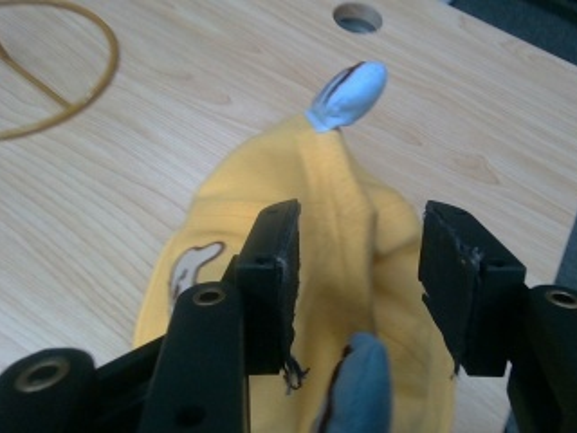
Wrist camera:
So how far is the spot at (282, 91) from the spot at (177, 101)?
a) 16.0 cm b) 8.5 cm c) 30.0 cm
b
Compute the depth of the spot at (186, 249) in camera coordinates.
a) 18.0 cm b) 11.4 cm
a
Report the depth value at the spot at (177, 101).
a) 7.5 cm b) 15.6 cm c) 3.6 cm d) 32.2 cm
d
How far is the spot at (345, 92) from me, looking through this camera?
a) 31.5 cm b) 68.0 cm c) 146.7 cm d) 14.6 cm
d
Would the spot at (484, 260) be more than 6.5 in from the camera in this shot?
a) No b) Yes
a
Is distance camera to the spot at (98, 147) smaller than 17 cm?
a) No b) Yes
a
